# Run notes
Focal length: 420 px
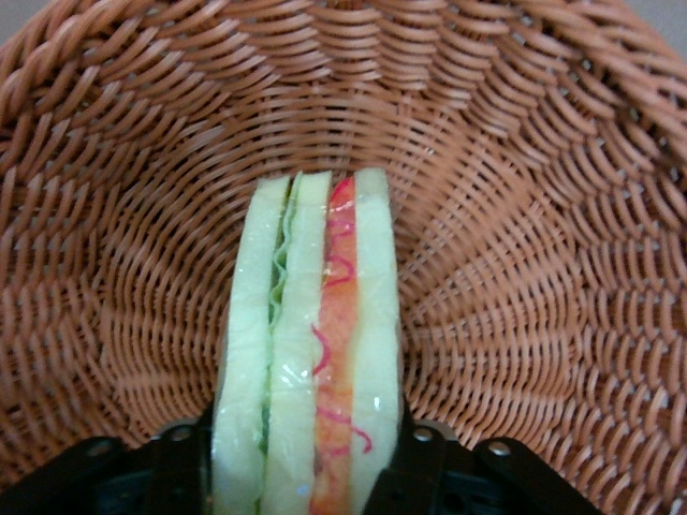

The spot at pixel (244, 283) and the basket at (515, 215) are 11.0 cm apart.
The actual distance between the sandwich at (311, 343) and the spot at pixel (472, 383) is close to 10.3 cm.
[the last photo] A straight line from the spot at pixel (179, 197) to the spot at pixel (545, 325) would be 16.4 cm long.
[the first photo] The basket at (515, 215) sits 16.6 cm from the camera.
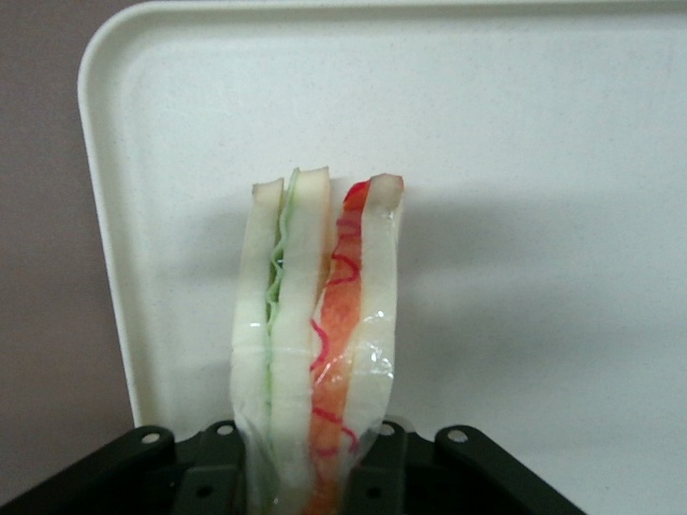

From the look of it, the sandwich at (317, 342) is 11.0 cm from the camera.
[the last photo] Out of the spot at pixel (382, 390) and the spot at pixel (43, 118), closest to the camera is the spot at pixel (382, 390).
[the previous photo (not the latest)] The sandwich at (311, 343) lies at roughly 11.1 cm from the camera.
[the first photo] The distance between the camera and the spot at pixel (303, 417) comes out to 10.5 cm.
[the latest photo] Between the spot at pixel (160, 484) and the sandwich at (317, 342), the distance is 4.9 cm.
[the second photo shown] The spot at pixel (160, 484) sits 9.6 cm from the camera.
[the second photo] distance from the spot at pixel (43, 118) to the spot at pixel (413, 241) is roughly 15.9 cm
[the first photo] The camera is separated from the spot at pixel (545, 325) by 17.9 cm.
